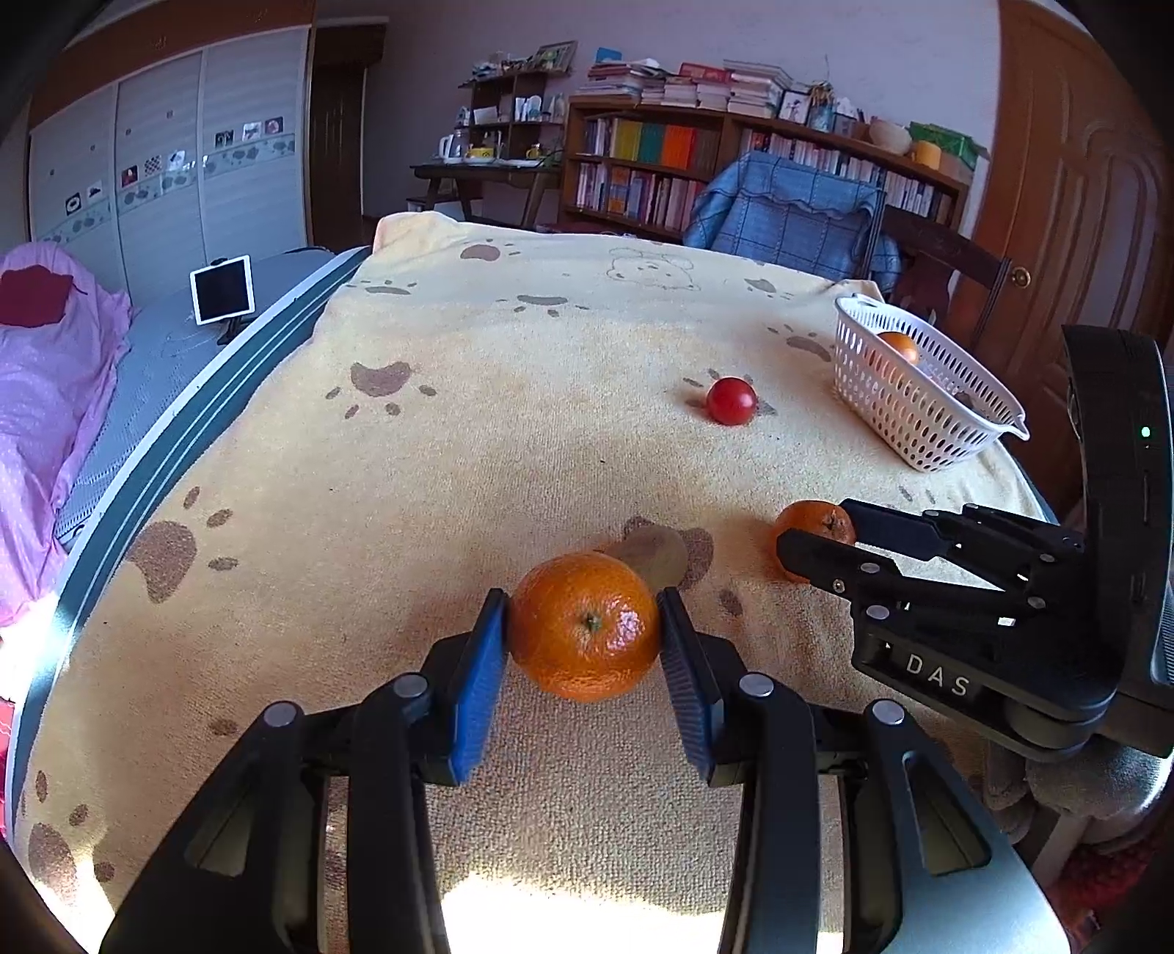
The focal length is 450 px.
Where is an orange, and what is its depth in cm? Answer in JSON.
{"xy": [585, 627], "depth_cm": 10.1}
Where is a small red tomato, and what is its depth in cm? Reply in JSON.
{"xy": [731, 402], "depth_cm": 25.5}
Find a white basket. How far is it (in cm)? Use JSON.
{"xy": [907, 402], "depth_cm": 23.8}
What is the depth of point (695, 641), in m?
0.093
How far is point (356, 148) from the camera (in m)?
3.624
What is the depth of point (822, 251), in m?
1.007
